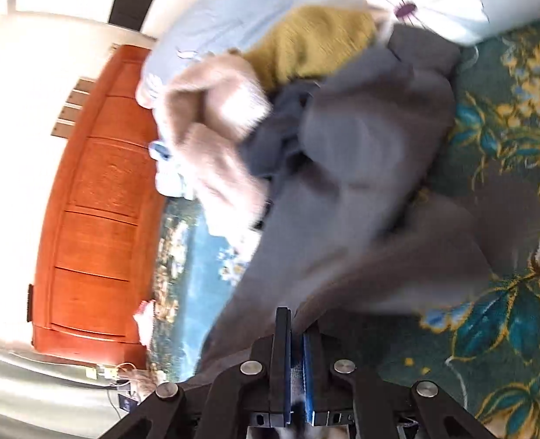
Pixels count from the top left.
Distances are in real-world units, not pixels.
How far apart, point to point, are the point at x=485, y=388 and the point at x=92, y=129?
~148 cm
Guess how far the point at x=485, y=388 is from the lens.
13 cm from the camera.
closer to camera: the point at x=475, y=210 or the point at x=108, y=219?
I'd say the point at x=475, y=210.
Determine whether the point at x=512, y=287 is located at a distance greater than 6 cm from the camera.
yes
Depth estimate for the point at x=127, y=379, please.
Its depth is about 83 cm.
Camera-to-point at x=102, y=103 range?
That's 107 cm.
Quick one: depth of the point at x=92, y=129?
Depth: 103 cm.
